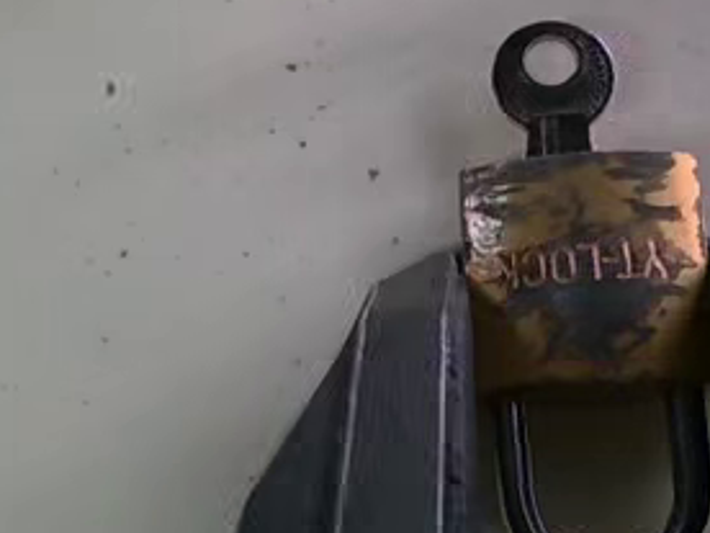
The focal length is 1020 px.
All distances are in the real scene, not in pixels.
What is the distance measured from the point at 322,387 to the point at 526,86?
0.048 metres

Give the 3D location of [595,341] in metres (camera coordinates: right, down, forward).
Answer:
(0.022, 0.007, 0.091)

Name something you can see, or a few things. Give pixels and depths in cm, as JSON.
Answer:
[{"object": "brass padlock", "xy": [582, 297], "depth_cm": 9.1}, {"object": "key", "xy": [556, 88], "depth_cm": 10.8}]

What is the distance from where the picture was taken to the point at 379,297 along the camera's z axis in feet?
0.286

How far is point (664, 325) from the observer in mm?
90

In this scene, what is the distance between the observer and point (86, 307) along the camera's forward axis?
117 mm

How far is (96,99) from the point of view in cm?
12.3

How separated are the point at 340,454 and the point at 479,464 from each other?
3.9 centimetres

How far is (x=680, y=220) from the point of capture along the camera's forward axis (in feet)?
0.297

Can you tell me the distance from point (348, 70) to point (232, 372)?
0.037 meters

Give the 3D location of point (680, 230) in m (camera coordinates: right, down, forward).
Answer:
(0.030, -0.003, 0.090)

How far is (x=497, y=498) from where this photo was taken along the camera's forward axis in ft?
0.345

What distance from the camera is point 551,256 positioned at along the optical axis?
0.302ft

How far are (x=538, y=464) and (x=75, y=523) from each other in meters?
0.048

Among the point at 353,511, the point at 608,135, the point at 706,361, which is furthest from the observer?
the point at 608,135

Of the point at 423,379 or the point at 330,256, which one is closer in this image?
the point at 423,379

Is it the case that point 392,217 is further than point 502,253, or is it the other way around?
point 392,217

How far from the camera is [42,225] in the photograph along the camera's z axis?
120 mm
